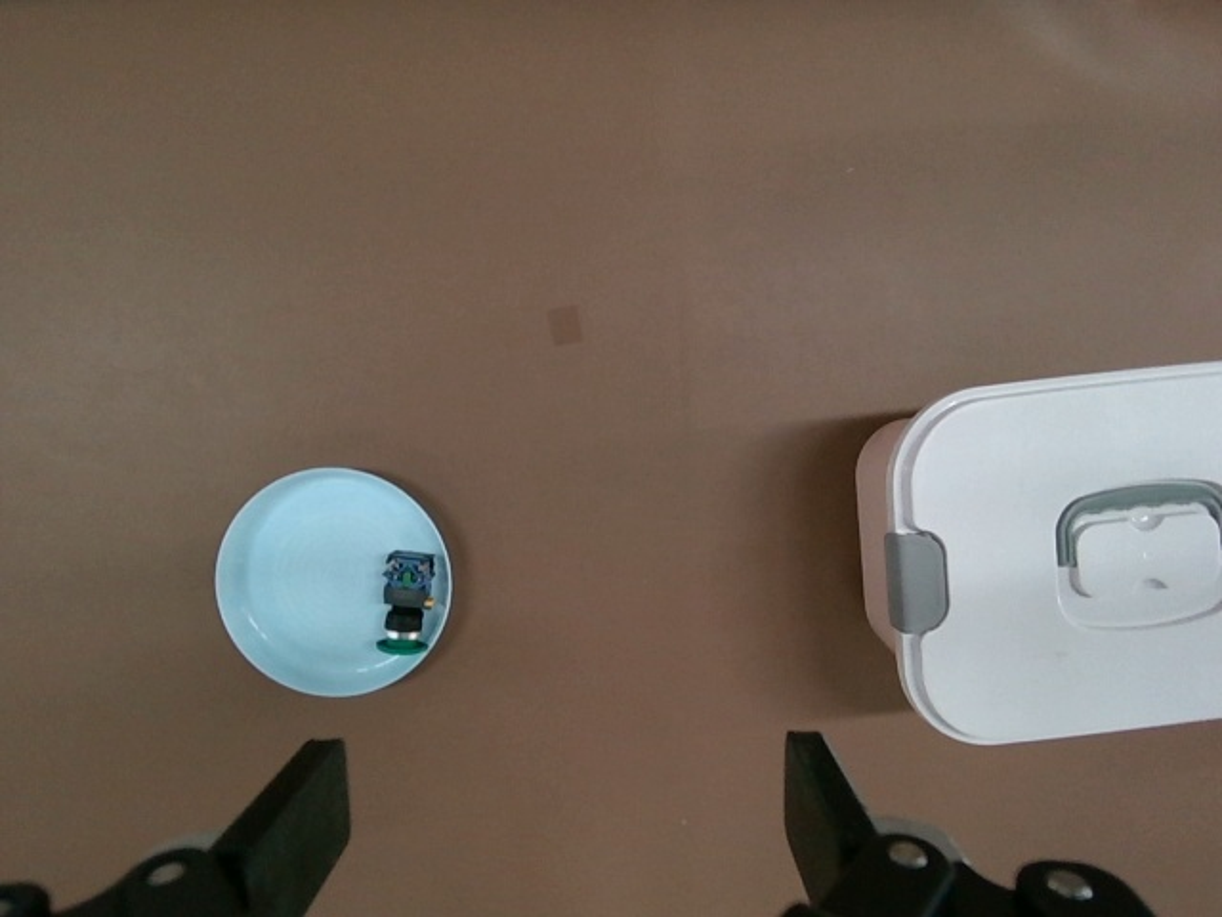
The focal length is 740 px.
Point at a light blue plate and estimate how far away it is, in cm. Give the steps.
Location: (312, 539)
Edges: (216, 582), (451, 582)
Span in pixels = 451 - 216 = 235 px
True span ~ 18.4 cm
Depth = focal length * true span / span in pixels = 740 * 18.4 / 235 = 57.9 cm
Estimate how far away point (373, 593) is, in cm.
60.4
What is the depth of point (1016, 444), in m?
0.468
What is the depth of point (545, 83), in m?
0.581
